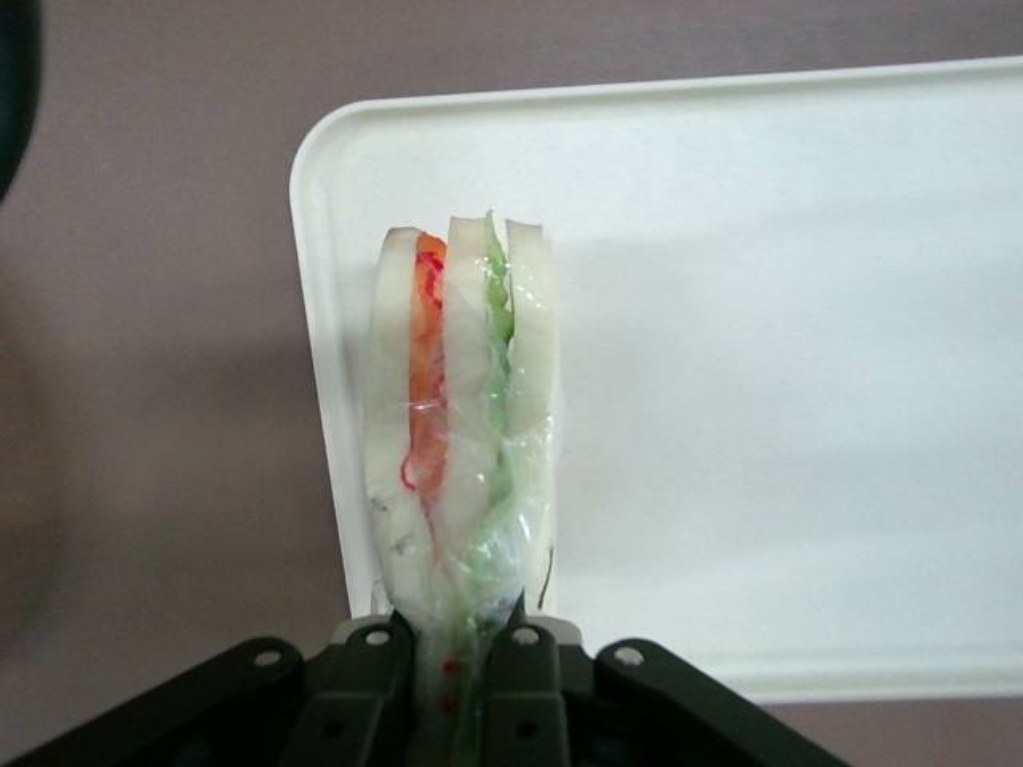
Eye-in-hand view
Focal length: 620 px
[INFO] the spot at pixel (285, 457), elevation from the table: 0 mm
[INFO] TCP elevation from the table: 114 mm
